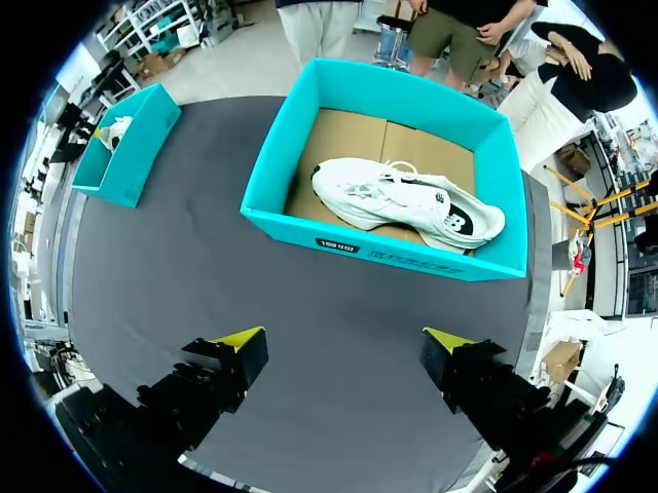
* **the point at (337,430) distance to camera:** 305 mm
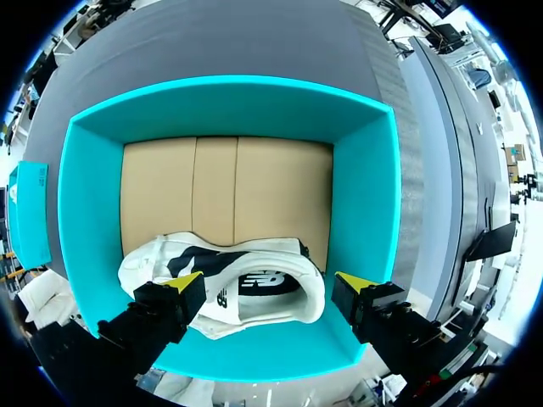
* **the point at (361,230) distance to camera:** 185 mm
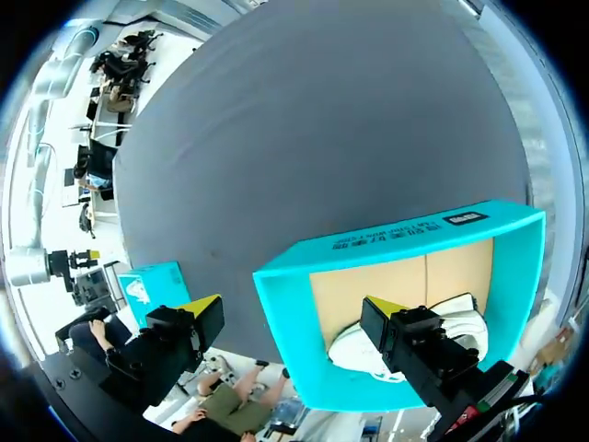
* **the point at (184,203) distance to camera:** 454 mm
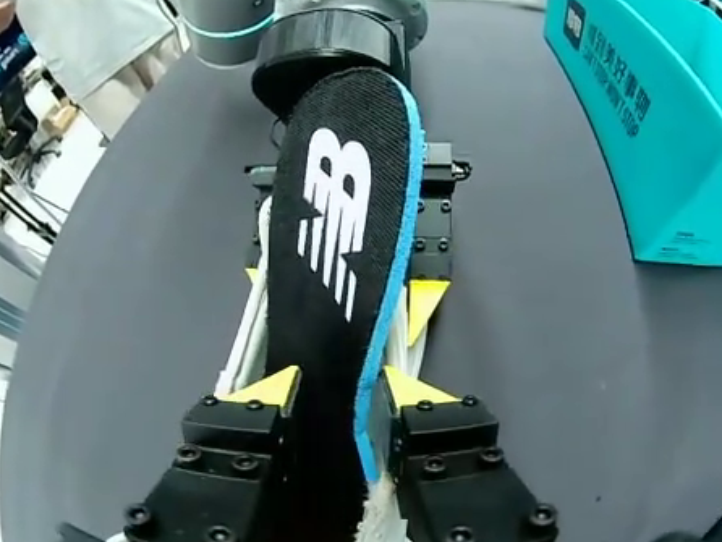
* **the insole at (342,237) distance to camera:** 101 mm
